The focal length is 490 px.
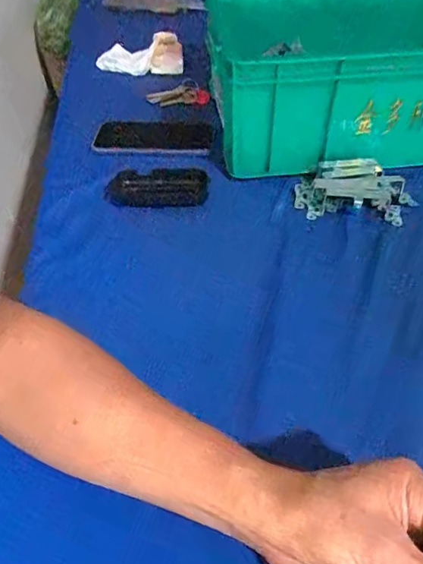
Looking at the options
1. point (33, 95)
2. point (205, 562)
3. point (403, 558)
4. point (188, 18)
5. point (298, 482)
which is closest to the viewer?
point (403, 558)

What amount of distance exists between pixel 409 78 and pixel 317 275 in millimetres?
235

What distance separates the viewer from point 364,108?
59.8cm

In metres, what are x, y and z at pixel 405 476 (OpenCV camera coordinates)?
(0.108, 0.108, 0.269)

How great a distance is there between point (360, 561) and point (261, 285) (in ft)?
1.290

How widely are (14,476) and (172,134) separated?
1.600 ft

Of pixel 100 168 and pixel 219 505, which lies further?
pixel 100 168

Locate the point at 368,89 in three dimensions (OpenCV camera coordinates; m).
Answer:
(0.175, -0.214, 0.553)

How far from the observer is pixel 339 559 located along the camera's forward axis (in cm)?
25.4

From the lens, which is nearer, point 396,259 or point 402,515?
point 402,515

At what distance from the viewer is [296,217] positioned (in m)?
0.588

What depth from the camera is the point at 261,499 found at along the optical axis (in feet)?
0.917

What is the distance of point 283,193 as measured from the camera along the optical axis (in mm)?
590

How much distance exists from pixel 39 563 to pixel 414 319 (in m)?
0.464

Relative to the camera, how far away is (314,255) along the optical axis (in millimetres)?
593

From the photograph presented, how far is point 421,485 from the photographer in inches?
10.54

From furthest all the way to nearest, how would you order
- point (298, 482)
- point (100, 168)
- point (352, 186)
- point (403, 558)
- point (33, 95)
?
point (33, 95) > point (100, 168) > point (352, 186) > point (298, 482) > point (403, 558)

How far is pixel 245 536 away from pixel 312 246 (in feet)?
1.224

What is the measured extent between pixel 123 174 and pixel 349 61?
0.974 ft

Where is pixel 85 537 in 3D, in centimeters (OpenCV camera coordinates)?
(-8.7, 17.6, 33.2)

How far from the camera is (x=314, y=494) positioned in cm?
27.0

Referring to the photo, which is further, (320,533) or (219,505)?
(219,505)

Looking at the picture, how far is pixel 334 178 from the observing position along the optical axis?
564 mm
